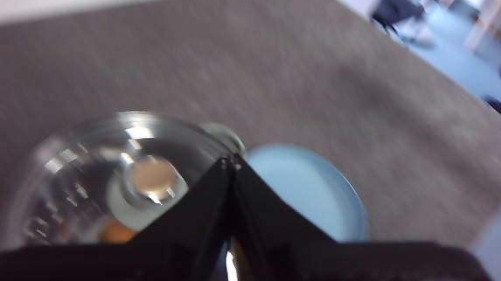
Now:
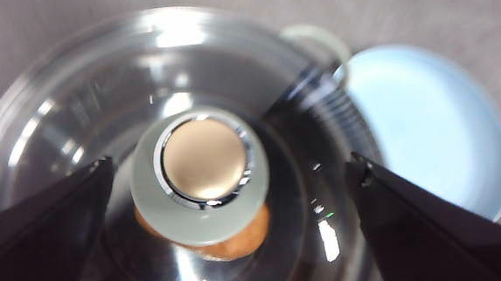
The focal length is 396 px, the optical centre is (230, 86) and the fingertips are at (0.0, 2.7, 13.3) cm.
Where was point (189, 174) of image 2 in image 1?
[144, 184]
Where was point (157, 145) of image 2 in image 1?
[128, 173]
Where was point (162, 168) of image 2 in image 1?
[130, 182]
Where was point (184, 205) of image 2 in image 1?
[140, 203]
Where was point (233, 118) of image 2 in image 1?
[169, 162]
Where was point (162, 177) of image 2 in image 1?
[130, 186]
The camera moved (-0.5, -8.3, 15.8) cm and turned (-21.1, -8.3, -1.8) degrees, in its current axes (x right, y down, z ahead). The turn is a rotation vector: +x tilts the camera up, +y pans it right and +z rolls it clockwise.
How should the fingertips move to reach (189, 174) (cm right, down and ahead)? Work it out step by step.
Same point in image 1: (144, 184)
Lens distortion: small
Without the rotation = (144, 184) rotated by (21.1, 8.3, 1.8) degrees = (204, 34)
Disparity in y = 34 - 174 = -140 px
Pixels from centre = 34 - 86 = -52 px
Depth = (focal length × move down - pixels from centre × move ahead) / disparity = (396 × (-8.3) - (-52) × 15.8) / (-140) = (-3286.8 - (-821.6)) / (-140) = -2465.2 / (-140) = 17.6 cm
Right of the camera = (x - centre x) × depth / focal length = (189 - 230) × 17.6 / 396 = -1.8 cm
Down from the camera = (y - centre y) × depth / focal length = (174 - 86) × 17.6 / 396 = 3.9 cm
Offset = (right, down, depth) - fingertips = (-1.8, 3.9, 17.6) - (0.0, 2.7, 13.3) = (-1.8, 1.2, 4.3) cm
Would closing now pinch that exact spot? no
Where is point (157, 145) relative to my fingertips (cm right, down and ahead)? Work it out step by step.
Same point in image 1: (128, 173)
Lens distortion: small
Without the rotation = (128, 173) rotated by (21.1, 8.3, 1.8) degrees = (188, 23)
Disparity in y = 23 - 145 = -122 px
Pixels from centre = 23 - 86 = -63 px
Depth = (focal length × move down - pixels from centre × move ahead) / disparity = (396 × (-8.3) - (-63) × 15.8) / (-122) = (-3286.8 - (-995.4)) / (-122) = -2291.4 / (-122) = 18.8 cm
Right of the camera = (x - centre x) × depth / focal length = (157 - 230) × 18.8 / 396 = -3.5 cm
Down from the camera = (y - centre y) × depth / focal length = (145 - 86) × 18.8 / 396 = 2.8 cm
Offset = (right, down, depth) - fingertips = (-3.5, 2.8, 18.8) - (0.0, 2.7, 13.3) = (-3.5, 0.1, 5.5) cm
Would closing now pinch that exact spot? no
